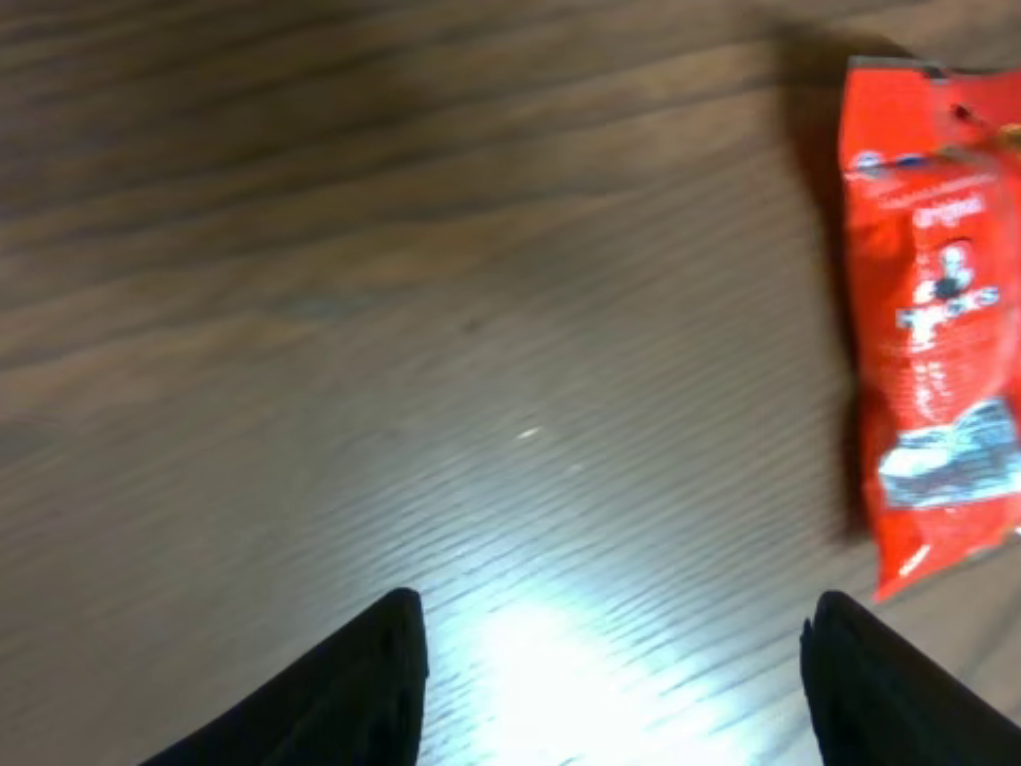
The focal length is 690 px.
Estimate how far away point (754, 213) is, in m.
0.220
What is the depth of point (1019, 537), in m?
0.258
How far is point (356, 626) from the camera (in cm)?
8.0
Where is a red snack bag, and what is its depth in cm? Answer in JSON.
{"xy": [985, 262], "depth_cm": 19.4}
